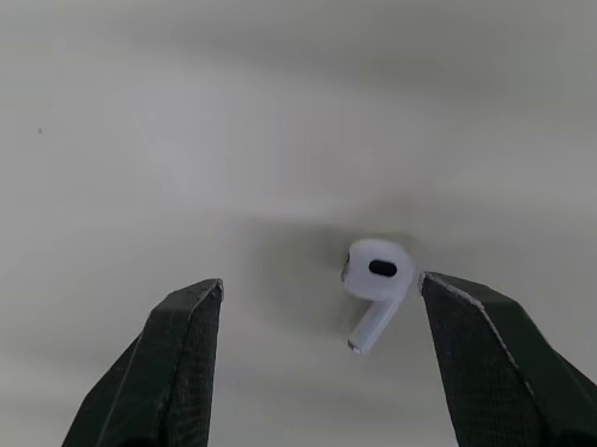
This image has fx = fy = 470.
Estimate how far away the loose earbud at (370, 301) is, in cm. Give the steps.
Actual span ≈ 2.8 cm
Edges: (356, 351), (387, 241)
Apparent span = √((387 − 356)² + (351 − 241)²) = 114 px
Distance = focal length × actual span ÷ apparent span = 470 × 2.8 ÷ 114 = 11.5 cm
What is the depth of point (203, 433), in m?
0.08
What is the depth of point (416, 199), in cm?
11.2
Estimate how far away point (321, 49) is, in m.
0.10
